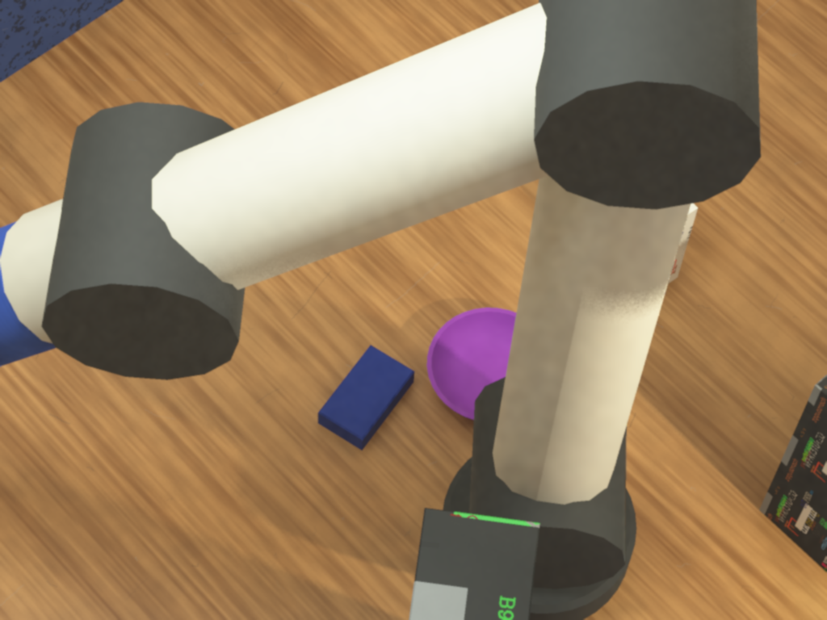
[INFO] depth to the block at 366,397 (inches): 53
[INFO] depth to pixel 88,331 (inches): 38
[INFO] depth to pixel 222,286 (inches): 38
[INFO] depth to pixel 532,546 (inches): 43
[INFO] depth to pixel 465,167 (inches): 35
